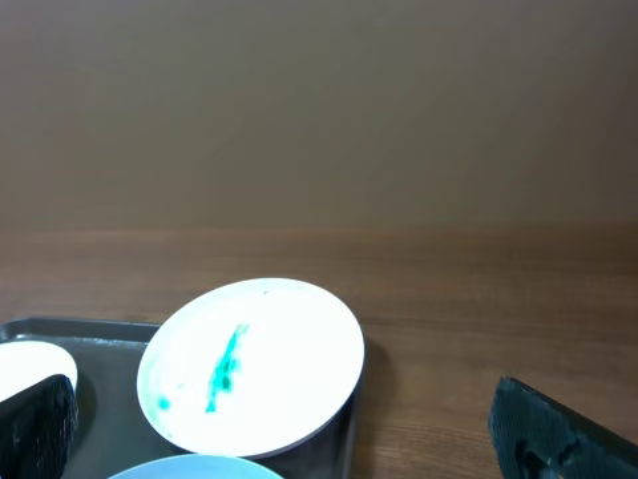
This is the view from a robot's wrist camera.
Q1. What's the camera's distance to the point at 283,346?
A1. roughly 37.3 cm

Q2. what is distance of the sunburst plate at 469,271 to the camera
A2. can't see any sunburst plate

